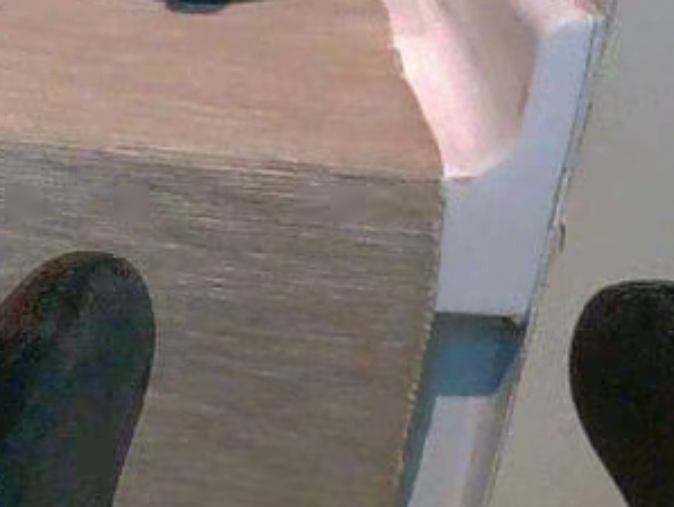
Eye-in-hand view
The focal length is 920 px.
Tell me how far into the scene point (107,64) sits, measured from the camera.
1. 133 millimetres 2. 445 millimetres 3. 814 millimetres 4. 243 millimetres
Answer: 4
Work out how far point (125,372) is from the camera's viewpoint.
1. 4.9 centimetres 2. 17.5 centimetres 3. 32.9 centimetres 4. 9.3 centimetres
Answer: 4
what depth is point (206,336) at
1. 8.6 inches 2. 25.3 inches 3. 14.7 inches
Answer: 1
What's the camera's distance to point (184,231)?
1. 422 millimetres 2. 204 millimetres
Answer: 2
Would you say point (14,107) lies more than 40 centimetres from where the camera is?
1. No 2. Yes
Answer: 1
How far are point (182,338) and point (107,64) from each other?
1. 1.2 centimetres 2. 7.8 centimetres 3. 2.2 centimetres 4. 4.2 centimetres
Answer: 2
